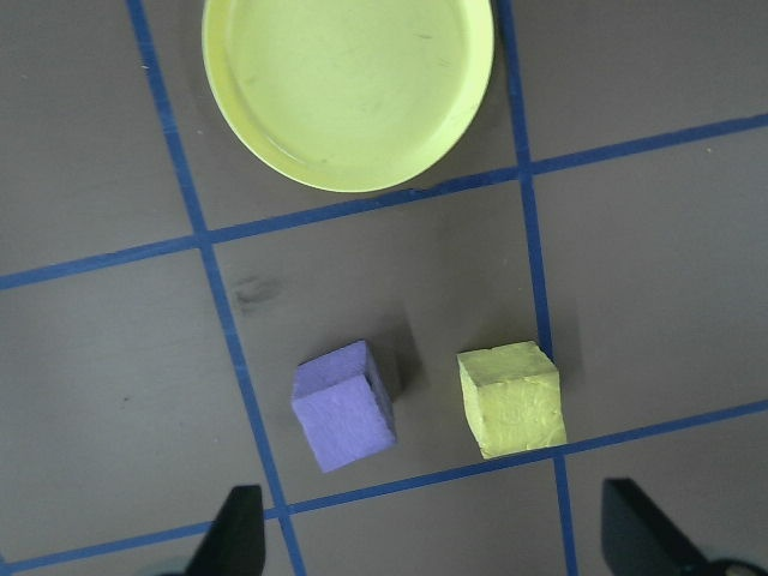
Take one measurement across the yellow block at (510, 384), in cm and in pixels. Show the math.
True size ~ 8.3 cm
Opposite edges: (503, 346), (522, 451)
Apparent size = sqrt((522 - 503)**2 + (451 - 346)**2) = 107 px
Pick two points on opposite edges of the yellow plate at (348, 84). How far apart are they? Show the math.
True size ~ 18.4 cm
Opposite edges: (214, 96), (484, 96)
Apparent size = 484 - 214 = 270 px
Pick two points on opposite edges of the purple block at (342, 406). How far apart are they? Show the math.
True size ~ 8.3 cm
Opposite edges: (321, 355), (364, 457)
Apparent size = sqrt((364 - 321)**2 + (457 - 355)**2) = 111 px
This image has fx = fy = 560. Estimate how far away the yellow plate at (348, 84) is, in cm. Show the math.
Depth = focal length * true size / apparent size = 560 * 18.4 / 270 = 38.2 cm
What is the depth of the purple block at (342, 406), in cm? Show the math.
Depth = focal length * true size / apparent size = 560 * 8.3 / 111 = 41.9 cm
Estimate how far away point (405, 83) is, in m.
0.388
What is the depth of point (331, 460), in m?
0.406
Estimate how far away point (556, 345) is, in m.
0.453
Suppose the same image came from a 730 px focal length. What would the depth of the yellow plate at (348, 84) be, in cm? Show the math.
Depth = focal length * true size / apparent size = 730 * 18.4 / 270 = 49.7 cm
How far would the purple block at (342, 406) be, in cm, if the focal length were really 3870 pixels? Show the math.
Depth = focal length * true size / apparent size = 3870 * 8.3 / 111 = 289.4 cm
